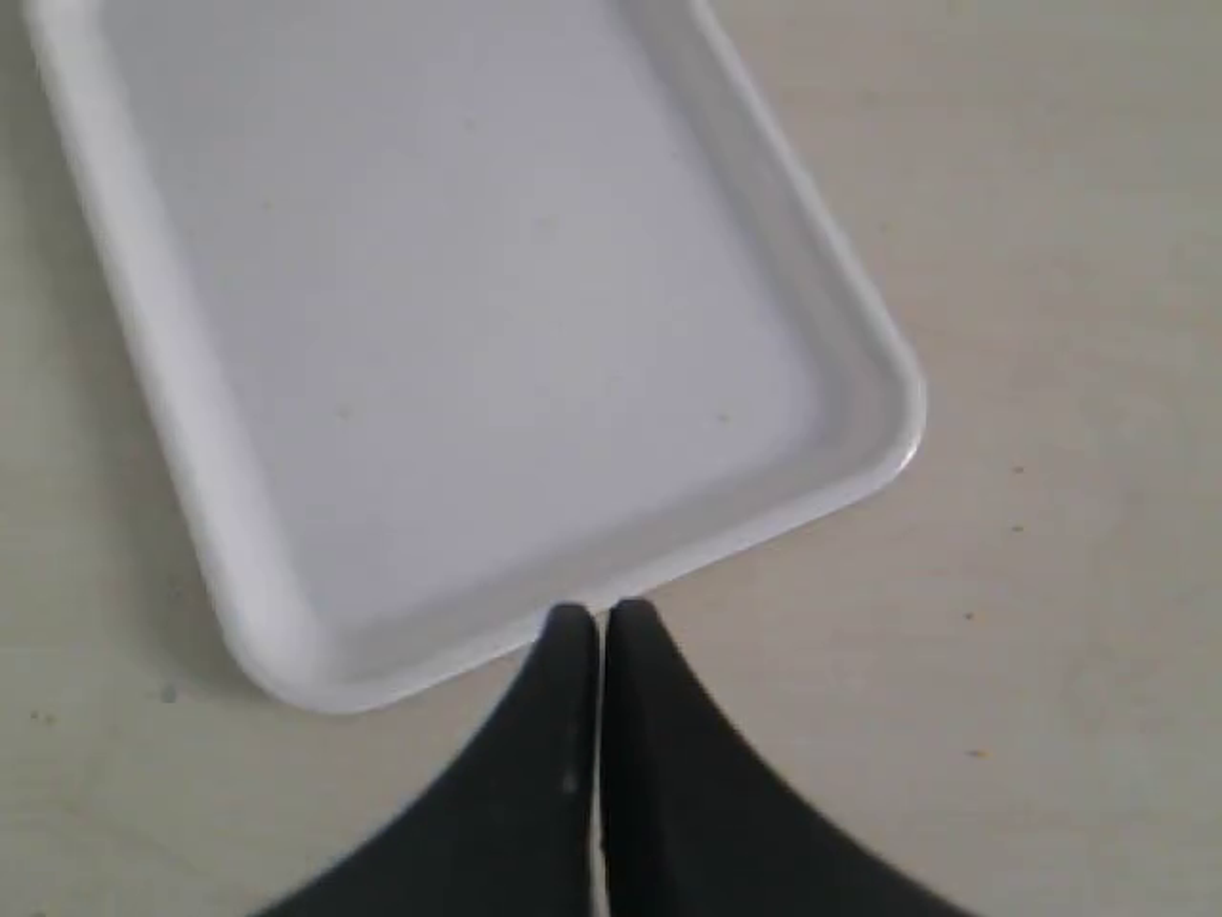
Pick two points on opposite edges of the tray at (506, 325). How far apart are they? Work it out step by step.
Physical size ≈ 19.9 cm
Opposite edges: (140, 375), (793, 158)
Size in the image = √((793 − 140)² + (375 − 158)²) = 688 px
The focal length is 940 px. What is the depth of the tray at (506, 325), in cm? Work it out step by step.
Distance from the camera = focal length × physical size / size in the image = 940 × 19.9 / 688 = 27.2 cm
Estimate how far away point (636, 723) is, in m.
0.087
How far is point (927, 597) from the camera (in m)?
0.255
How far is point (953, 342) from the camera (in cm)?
28.0
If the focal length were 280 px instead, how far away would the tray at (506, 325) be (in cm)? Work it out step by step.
Distance from the camera = focal length × physical size / size in the image = 280 × 19.9 / 688 = 8.1 cm
